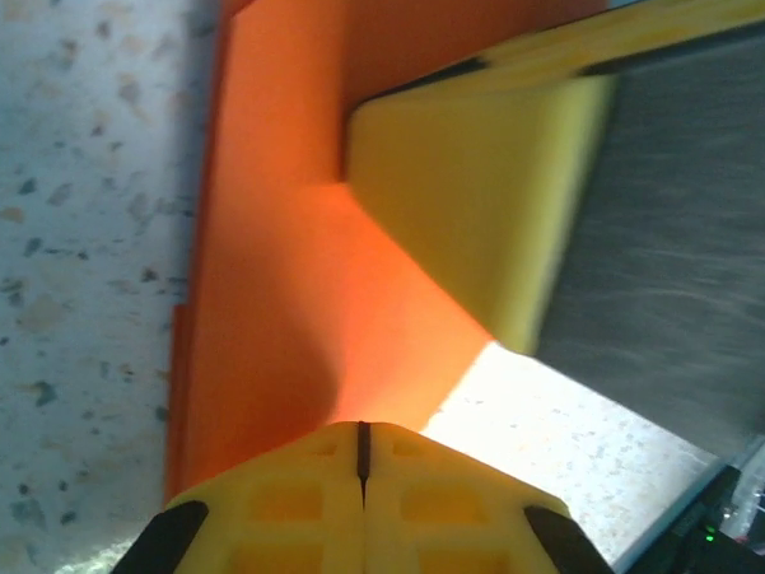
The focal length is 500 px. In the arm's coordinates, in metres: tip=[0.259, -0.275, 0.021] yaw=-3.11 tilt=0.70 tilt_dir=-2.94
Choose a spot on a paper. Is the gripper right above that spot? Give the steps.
Paper: pixel (281, 281)
Spot straight below the gripper: (334, 424)
Error right in the picture ≈ -0.010 m
Error up in the picture ≈ 0.034 m
Picture right, in the arm's axes = (cos(yaw), sin(yaw)) = (cos(-3.11), sin(-3.11)) = (-1.000, -0.032)
Picture up, in the arm's axes = (-sin(yaw), cos(yaw)) = (0.032, -1.000)
Move = error right × picture right + error up × picture up = -0.010 × (-1.000, -0.032) + 0.034 × (0.032, -1.000) = (0.011, -0.034) m
Goal = tip + move = (0.259, -0.275) + (0.011, -0.034) = (0.270, -0.309) m
Length of the move = √(0.011² + (-0.034)²) = 0.036 m
Lined up (within 0.02 m)? 0.036 ≥ 0.02, so no
